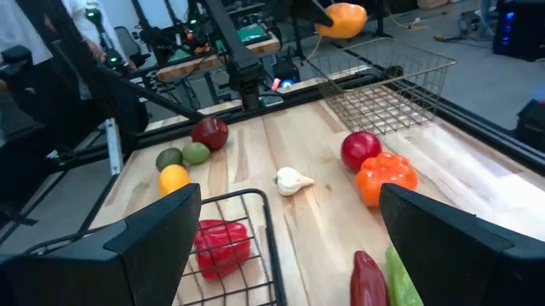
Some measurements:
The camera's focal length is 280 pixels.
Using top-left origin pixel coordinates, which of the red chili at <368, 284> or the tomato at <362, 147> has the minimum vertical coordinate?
The tomato
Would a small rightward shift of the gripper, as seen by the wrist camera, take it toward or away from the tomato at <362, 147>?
Toward
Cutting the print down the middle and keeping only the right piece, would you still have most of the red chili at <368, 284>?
Yes
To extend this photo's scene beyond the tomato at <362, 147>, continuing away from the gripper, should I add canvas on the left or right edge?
Right
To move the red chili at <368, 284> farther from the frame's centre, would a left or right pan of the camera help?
Left
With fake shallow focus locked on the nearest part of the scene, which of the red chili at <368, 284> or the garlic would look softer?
The garlic
